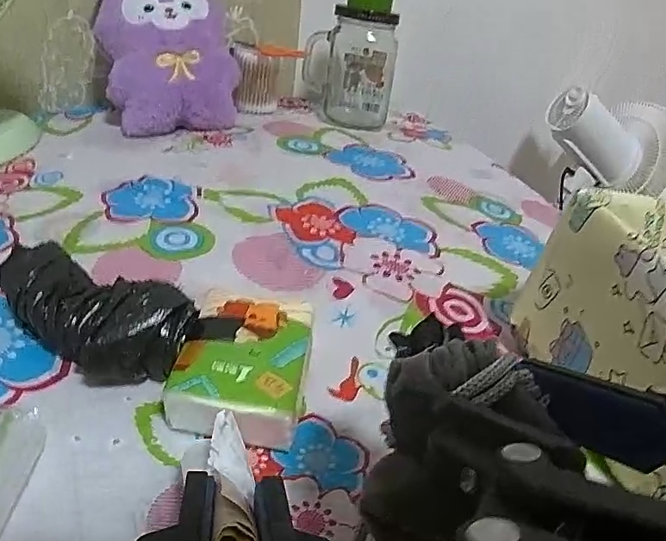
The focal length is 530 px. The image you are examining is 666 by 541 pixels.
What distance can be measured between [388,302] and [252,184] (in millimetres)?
170

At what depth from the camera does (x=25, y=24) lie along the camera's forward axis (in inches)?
19.27

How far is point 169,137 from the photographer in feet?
1.63

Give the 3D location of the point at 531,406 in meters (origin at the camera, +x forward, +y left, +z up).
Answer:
(0.125, -0.051, -0.032)

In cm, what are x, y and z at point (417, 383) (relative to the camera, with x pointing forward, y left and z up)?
(12.9, -2.1, -2.7)

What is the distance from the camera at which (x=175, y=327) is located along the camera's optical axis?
0.713 feet

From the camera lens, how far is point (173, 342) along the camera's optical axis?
215mm

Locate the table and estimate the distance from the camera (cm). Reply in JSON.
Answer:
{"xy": [84, 508], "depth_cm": 16.4}

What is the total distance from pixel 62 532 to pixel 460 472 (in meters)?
0.14

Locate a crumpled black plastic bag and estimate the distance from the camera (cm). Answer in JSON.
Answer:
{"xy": [93, 314], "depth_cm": 21.4}

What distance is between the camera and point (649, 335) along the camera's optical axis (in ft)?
0.67

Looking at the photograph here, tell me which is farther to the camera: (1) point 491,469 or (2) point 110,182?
(2) point 110,182

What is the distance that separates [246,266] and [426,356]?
0.644 ft

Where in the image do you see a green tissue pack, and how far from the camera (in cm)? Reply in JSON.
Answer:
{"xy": [244, 370], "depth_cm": 20.6}

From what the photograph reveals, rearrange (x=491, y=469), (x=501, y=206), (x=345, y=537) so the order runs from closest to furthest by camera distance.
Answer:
(x=491, y=469) < (x=345, y=537) < (x=501, y=206)

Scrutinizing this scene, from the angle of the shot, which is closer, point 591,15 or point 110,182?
point 110,182

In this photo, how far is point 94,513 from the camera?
163 millimetres

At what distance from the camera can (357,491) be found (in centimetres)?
19.5

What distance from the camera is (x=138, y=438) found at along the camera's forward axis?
0.647 ft

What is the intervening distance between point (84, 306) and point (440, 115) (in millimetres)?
705
